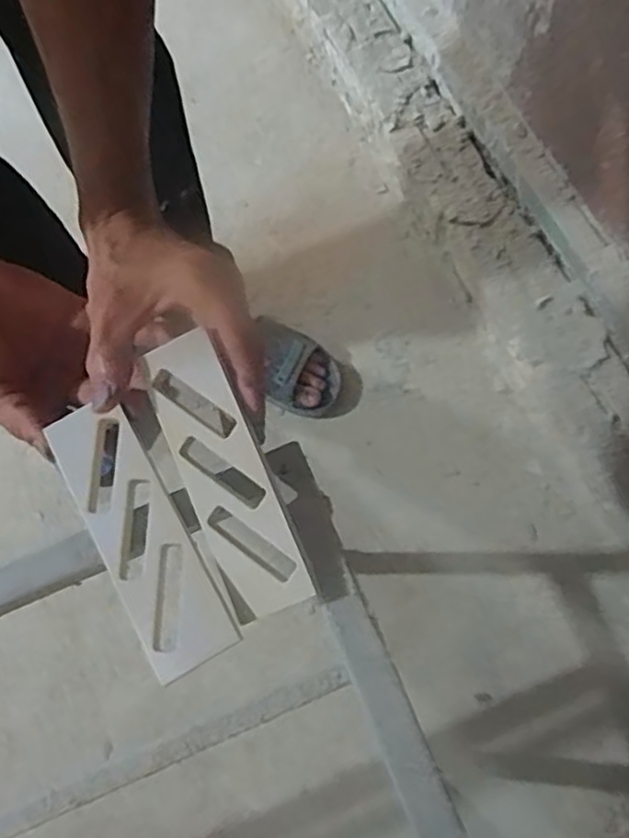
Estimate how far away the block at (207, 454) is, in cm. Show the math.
Opposite edges: (174, 338), (282, 610)
Real size ≈ 13.9 cm
Apparent size = √((282 - 174)² + (610 - 338)²) = 293 px
Focal length ≈ 670 px
Distance = focal length · real size / apparent size = 670 · 13.9 / 293 = 31.8 cm
